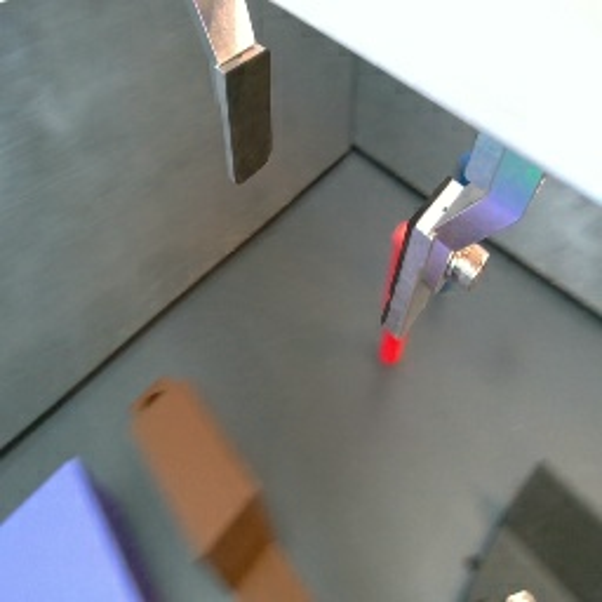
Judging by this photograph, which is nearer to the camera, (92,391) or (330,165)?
(92,391)

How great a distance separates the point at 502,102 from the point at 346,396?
9.28 inches

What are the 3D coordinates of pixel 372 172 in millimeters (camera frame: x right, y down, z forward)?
(89, -111, 416)

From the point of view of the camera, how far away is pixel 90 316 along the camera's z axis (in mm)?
294

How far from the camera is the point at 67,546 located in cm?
19.0

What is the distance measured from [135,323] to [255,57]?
21.9cm

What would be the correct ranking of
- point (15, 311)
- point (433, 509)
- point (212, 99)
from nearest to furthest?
point (433, 509) < point (15, 311) < point (212, 99)

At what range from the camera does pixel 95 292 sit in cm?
29.6

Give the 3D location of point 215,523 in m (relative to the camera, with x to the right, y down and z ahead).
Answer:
(-0.032, 0.068, 0.151)

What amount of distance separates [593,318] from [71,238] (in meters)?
0.43

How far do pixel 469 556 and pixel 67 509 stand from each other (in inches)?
9.40

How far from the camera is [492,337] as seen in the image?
30.6 centimetres

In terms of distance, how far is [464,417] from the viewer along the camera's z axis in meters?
0.27

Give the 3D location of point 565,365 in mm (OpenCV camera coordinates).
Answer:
(216, 37, 290)

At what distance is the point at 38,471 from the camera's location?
0.27 m

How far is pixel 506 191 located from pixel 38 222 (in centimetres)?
30.9

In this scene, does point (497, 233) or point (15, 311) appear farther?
point (497, 233)

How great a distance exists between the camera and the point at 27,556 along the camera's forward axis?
18.9 centimetres

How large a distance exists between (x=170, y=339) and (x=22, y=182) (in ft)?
0.46

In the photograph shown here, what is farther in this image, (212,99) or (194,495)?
(212,99)

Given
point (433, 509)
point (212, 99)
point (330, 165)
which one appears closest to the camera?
point (433, 509)

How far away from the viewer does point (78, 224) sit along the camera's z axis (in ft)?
0.95

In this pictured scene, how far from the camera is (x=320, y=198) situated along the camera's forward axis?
1.309ft
